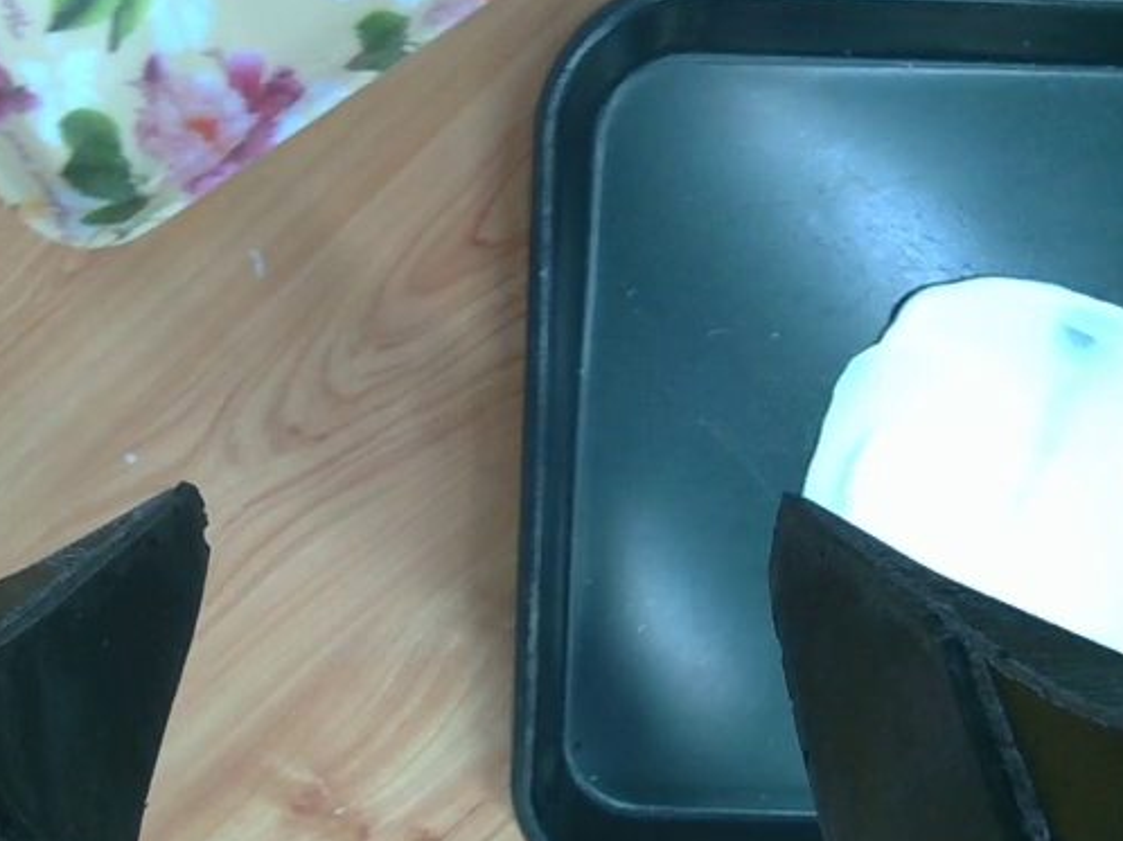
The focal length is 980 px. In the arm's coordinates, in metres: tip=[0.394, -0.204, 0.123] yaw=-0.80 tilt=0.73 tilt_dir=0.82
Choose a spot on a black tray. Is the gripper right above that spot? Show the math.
Black tray: pixel (830, 140)
Spot straight below the gripper: (503, 394)
Gap right in the image ≈ 0.081 m
Gap up in the image ≈ 0.066 m
Image right, in the arm's axes = (cos(yaw), sin(yaw)) = (cos(-0.80), sin(-0.80)) = (0.697, -0.717)
Image up, in the arm's axes = (-sin(yaw), cos(yaw)) = (0.717, 0.697)
Move = gap right × image right + gap up × image up = 0.081 × (0.697, -0.717) + 0.066 × (0.717, 0.697) = (0.104, -0.012) m
Target = tip + move = (0.394, -0.204) + (0.104, -0.012) = (0.498, -0.216) m
Length of the move = √(0.104² + (-0.012)²) = 0.105 m
Lined up (within 0.02 m)? 0.105 ≥ 0.02, so no
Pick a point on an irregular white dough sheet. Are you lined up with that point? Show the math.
Irregular white dough sheet: pixel (1049, 456)
Spot straight below the gripper: (503, 394)
Gap right in the image ≈ 0.147 m
Gap up in the image ≈ -0.014 m
Image right, in the arm's axes = (cos(yaw), sin(yaw)) = (cos(-0.80), sin(-0.80)) = (0.697, -0.717)
Image up, in the arm's axes = (-sin(yaw), cos(yaw)) = (0.717, 0.697)
Move = gap right × image right + gap up × image up = 0.147 × (0.697, -0.717) + (-0.014) × (0.717, 0.697) = (0.092, -0.115) m
Target = tip + move = (0.394, -0.204) + (0.092, -0.115) = (0.486, -0.319) m
Length of the move = √(0.092² + (-0.115)²) = 0.147 m
Lined up (within 0.02 m)? 0.147 ≥ 0.02, so no
